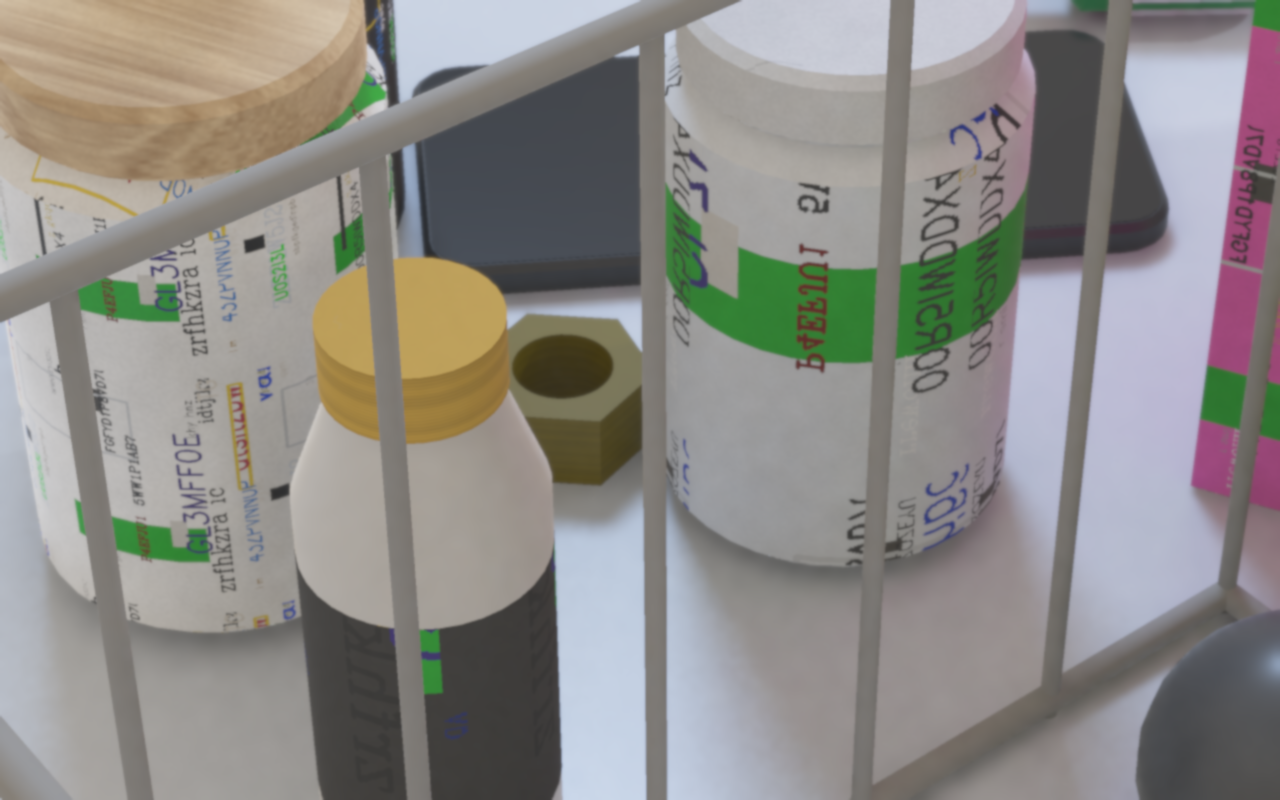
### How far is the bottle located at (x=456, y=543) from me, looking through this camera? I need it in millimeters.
about 511 mm

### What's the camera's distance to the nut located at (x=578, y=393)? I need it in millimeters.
about 667 mm

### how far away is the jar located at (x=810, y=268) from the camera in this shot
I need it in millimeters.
about 577 mm

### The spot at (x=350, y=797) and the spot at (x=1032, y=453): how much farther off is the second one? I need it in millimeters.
about 103 mm

